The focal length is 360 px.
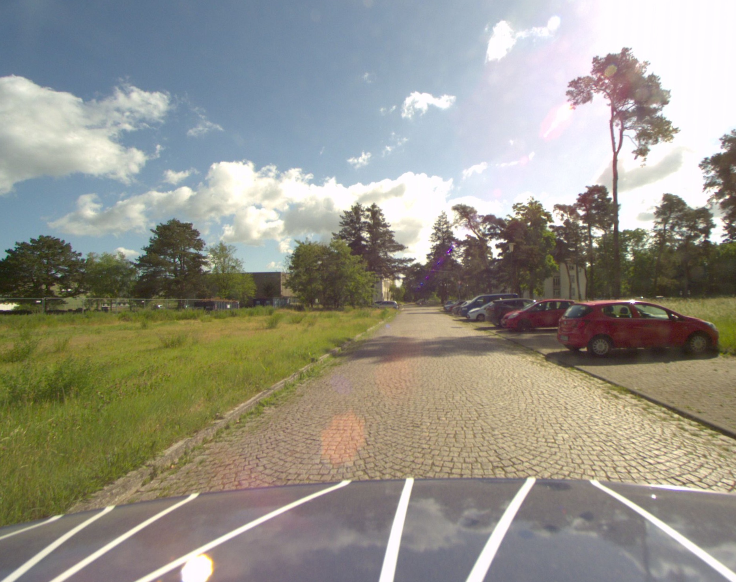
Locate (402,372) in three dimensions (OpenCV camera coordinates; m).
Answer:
(0.93, 2.02, 8.78)

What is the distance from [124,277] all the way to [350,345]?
83472mm

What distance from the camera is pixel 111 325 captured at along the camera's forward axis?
91.4 feet

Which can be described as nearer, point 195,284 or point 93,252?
point 195,284

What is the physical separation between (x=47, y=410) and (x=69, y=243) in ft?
336

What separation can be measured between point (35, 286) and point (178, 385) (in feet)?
313

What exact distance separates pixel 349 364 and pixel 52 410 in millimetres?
5864

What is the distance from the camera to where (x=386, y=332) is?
18135 mm

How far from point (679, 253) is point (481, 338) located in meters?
74.2

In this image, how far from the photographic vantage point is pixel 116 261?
84.2 metres

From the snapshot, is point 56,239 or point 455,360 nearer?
point 455,360

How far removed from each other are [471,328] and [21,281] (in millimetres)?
93013

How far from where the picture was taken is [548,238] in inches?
2315

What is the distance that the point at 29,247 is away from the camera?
83376 mm

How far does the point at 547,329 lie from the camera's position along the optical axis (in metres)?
15.8

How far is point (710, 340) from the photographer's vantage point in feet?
26.6

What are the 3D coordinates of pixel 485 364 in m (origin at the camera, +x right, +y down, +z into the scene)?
(3.13, 1.93, 9.03)

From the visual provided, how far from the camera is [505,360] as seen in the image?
387 inches

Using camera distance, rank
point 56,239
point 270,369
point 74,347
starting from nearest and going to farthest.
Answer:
1. point 270,369
2. point 74,347
3. point 56,239

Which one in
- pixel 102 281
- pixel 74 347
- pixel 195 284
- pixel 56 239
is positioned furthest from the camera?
pixel 56 239

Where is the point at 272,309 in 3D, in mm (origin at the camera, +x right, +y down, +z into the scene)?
(-9074, 1898, 36890)

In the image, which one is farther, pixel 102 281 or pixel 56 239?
pixel 56 239

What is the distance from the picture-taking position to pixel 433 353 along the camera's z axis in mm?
11188
